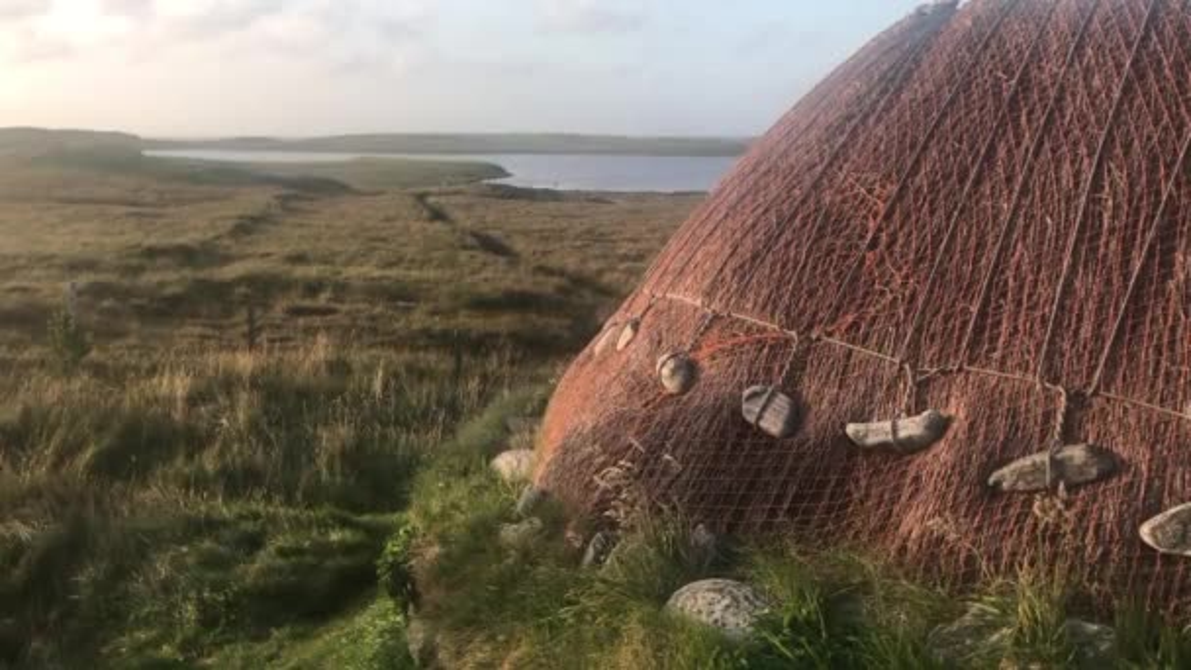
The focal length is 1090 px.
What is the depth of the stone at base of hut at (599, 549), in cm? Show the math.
Opposite edges: (610, 531), (584, 567)
True size: about 25.5 cm
Size in pixels = sqrt((610 - 584)^2 + (567 - 531)^2) = 44 px
Distance = focal length * true size / size in pixels = 1090 * 25.5 / 44 = 631.7 cm
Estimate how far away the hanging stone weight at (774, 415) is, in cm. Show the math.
Opposite edges: (740, 411), (800, 411)
True size: about 34.0 cm
Size in pixels = 800 - 740 = 60 px
Distance = focal length * true size / size in pixels = 1090 * 34.0 / 60 = 617.7 cm
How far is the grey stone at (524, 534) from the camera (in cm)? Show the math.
Opposite edges: (498, 537), (543, 526)
True size: about 27.9 cm
Size in pixels = sqrt((543 - 498)^2 + (537 - 526)^2) = 46 px
Distance = focal length * true size / size in pixels = 1090 * 27.9 / 46 = 661.1 cm
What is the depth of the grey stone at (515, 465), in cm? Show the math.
Opposite edges: (489, 464), (533, 464)
True size: about 33.2 cm
Size in pixels = 533 - 489 = 44 px
Distance = focal length * true size / size in pixels = 1090 * 33.2 / 44 = 822.5 cm
